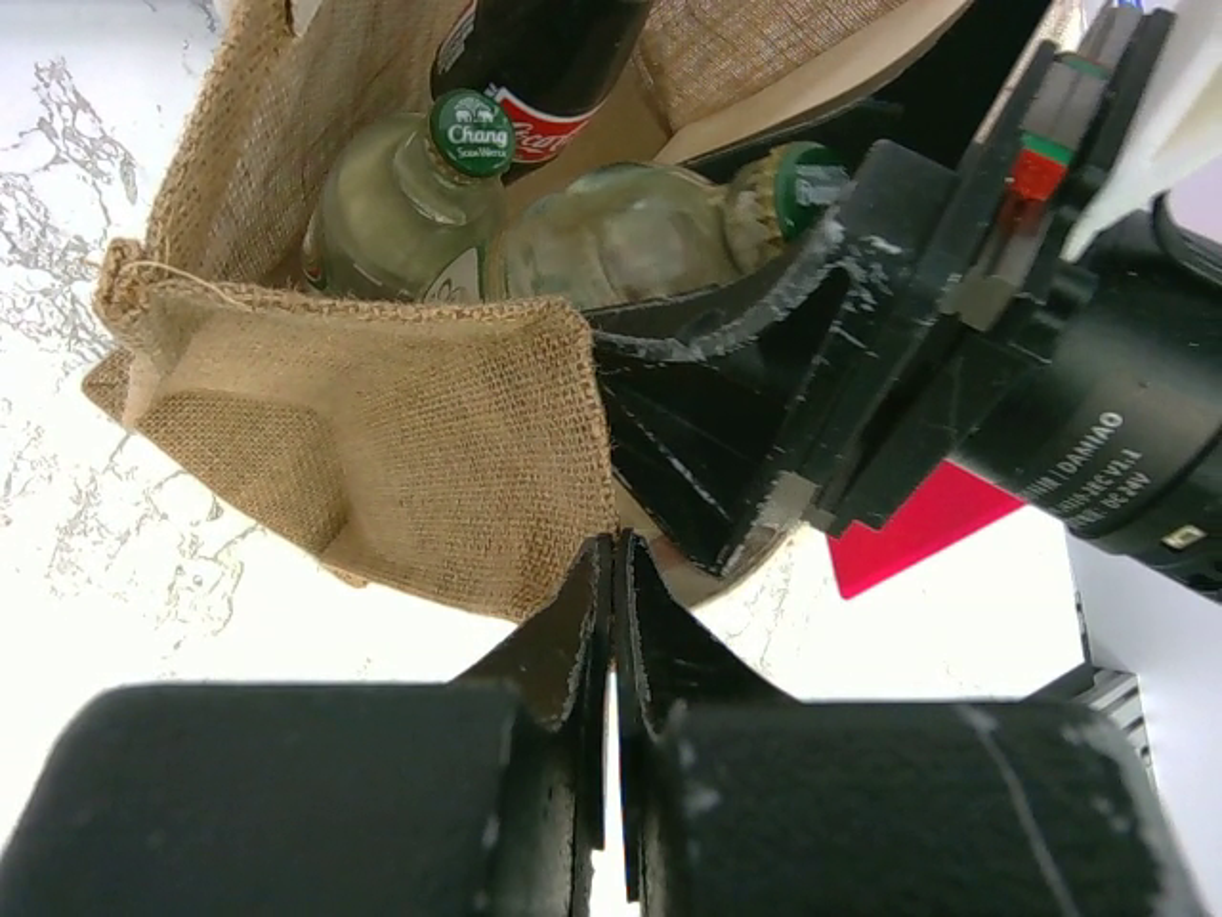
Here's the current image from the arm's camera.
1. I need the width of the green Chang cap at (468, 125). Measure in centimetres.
I'd put it at 2.4 cm.
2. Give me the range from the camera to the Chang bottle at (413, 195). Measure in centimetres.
It's roughly 23.8 cm from the lens.
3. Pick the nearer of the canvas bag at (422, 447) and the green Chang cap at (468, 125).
The canvas bag.
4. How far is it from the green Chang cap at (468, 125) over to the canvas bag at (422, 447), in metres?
Straight line: 0.102 m.
